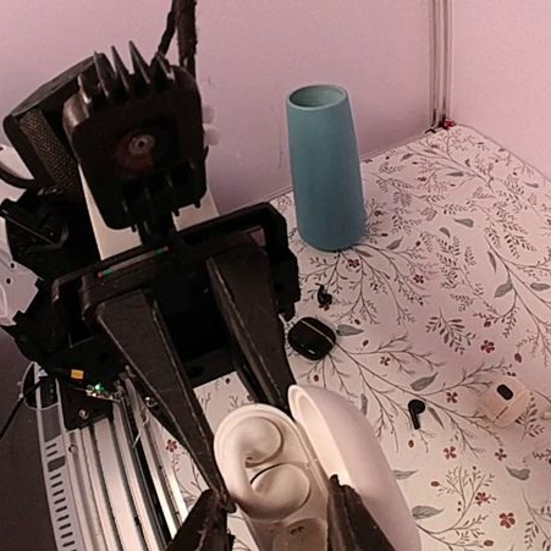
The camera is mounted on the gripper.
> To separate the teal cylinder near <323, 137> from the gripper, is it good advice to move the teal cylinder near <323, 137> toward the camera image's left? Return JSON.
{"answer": "no"}
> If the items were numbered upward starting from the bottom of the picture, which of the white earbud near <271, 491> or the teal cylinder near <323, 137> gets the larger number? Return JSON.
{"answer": "the teal cylinder"}
